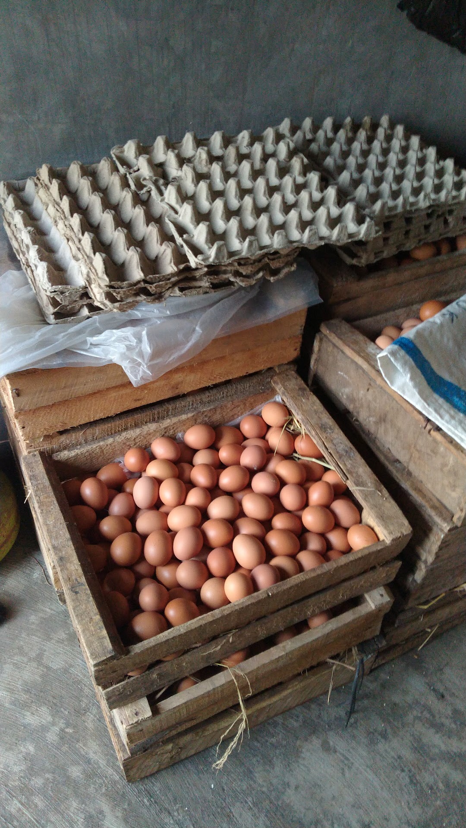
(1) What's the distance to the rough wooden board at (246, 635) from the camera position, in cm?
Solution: 101.0 cm
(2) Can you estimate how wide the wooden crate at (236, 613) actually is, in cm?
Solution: 48.8 cm
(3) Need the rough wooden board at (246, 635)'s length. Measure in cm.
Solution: 46.0 cm
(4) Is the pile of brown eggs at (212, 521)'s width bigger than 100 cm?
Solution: No
